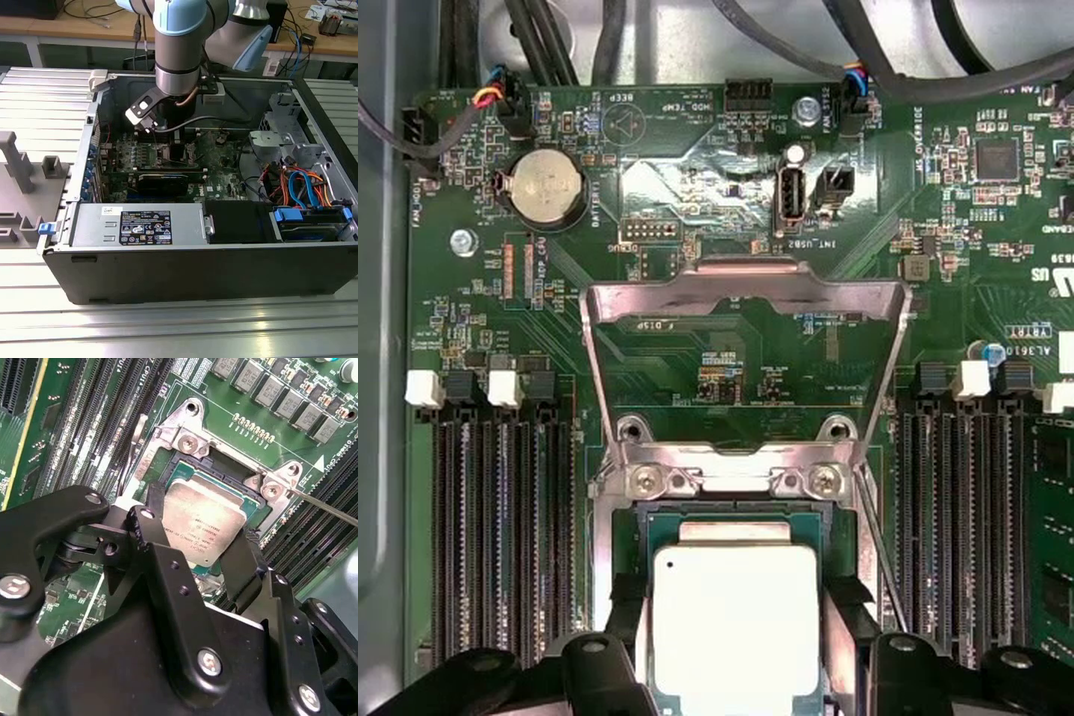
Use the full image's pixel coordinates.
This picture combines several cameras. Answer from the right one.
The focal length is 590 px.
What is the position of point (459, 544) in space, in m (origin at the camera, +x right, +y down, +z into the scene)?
(-0.070, 0.051, 0.156)

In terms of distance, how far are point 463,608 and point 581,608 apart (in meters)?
0.032

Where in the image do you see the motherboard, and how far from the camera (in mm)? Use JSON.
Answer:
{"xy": [673, 164], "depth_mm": 163}

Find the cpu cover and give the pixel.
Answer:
(747, 278)

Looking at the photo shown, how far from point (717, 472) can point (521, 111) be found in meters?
0.108

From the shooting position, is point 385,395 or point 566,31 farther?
point 566,31

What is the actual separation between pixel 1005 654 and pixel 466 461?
0.429 ft

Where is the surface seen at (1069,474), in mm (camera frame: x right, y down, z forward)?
(82, 27, 137)

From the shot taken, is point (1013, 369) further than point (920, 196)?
No

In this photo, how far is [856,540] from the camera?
0.515 ft

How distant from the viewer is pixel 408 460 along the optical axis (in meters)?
0.157

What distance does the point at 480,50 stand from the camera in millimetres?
182

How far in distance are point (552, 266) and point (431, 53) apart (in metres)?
0.080

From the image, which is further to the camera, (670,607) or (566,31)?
(566,31)

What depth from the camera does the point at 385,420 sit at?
15.4cm

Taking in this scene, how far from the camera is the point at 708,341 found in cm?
16.1

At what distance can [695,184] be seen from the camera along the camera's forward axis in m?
0.163

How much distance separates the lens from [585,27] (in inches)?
7.20

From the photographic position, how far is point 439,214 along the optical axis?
0.162 m
